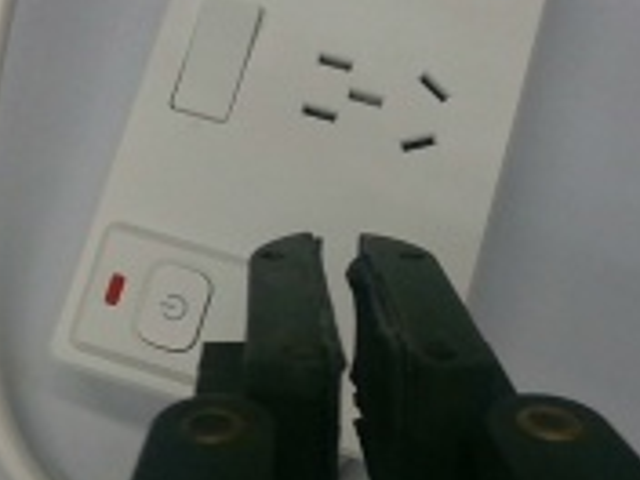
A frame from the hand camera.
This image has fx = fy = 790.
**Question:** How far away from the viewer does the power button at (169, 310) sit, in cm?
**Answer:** 16.7 cm

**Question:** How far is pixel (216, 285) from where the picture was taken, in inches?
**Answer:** 6.7 in

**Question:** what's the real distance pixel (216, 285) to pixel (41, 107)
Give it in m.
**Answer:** 0.075 m

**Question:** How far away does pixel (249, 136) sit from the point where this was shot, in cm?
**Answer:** 17.7 cm

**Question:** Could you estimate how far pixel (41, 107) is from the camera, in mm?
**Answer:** 203 mm

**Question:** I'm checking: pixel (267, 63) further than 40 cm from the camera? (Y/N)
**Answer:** N

